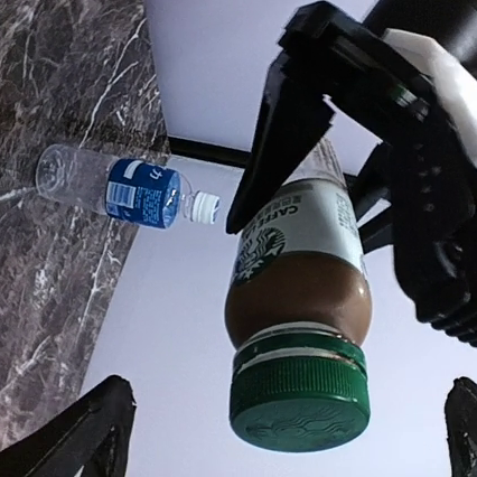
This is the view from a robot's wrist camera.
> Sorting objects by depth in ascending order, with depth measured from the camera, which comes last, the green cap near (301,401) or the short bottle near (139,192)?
the short bottle
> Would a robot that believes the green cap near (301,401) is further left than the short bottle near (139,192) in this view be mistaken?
yes
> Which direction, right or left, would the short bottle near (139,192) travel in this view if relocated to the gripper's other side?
right
